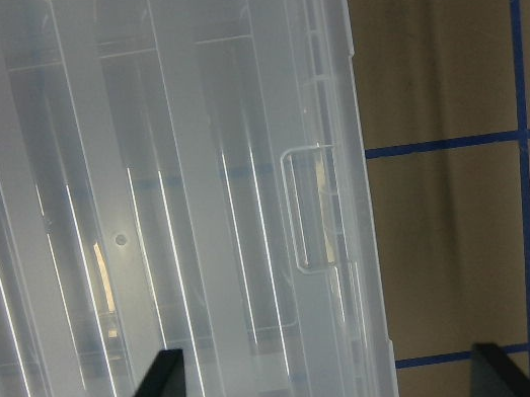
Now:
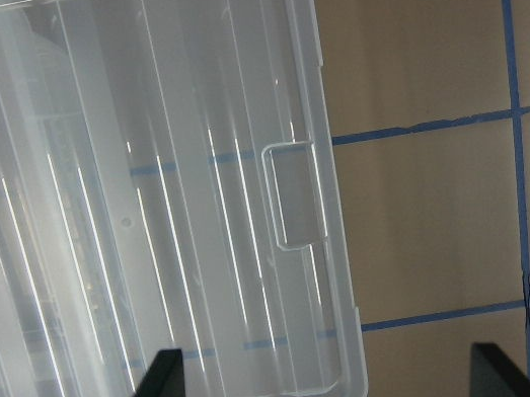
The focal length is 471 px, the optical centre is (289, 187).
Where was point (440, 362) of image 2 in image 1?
out of view
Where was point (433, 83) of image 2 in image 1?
out of view
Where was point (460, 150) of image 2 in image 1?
out of view
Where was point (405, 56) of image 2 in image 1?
out of view
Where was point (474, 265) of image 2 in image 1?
out of view
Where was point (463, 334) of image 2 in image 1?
out of view
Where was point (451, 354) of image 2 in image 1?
out of view
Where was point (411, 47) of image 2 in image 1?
out of view
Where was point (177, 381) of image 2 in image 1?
on the gripper
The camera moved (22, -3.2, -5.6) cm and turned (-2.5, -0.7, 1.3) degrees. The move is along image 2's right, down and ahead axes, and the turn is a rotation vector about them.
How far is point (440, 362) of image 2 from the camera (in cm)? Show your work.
Match in image 1: out of view, so can't triangulate
Estimated depth ≈ 59.4 cm
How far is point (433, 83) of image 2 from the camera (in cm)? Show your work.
Match in image 1: out of view, so can't triangulate
Estimated depth ≈ 52.3 cm
